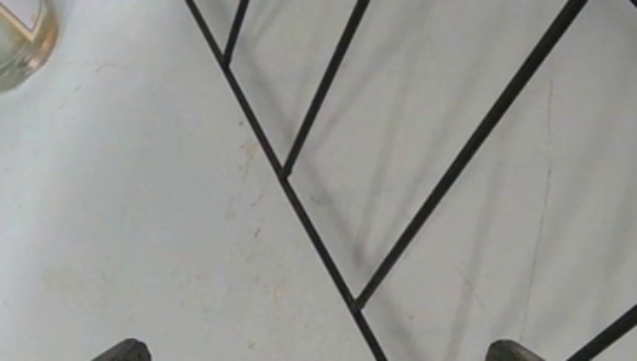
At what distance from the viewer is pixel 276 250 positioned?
1.324 feet

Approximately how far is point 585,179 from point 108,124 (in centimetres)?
29.1

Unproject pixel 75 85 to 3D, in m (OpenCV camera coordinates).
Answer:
(-0.161, -0.062, 0.506)

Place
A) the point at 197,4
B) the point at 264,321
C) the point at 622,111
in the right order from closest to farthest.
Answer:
the point at 622,111 → the point at 264,321 → the point at 197,4

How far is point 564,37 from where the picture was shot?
38.6cm

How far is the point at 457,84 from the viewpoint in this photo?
1.311 feet

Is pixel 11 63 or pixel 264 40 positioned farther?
pixel 11 63

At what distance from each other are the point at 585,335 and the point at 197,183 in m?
0.231

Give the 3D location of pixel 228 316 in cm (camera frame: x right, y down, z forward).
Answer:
(-4.9, 7.4, 40.0)

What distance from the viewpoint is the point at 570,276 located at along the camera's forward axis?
13.43 inches

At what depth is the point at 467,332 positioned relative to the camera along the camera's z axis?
349mm

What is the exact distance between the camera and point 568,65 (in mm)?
380

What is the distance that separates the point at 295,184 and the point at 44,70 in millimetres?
220

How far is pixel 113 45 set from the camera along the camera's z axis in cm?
50.5

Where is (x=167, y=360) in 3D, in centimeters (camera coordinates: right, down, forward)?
(-8.3, 9.9, 40.4)

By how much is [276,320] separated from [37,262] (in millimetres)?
173

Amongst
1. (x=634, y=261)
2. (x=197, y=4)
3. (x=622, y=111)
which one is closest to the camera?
(x=634, y=261)

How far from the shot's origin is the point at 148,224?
442 millimetres

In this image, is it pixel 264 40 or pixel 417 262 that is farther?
pixel 264 40

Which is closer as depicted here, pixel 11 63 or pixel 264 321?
pixel 264 321

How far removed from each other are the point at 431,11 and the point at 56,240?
26.3cm

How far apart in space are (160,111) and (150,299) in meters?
0.119

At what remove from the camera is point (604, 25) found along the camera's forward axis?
381 millimetres
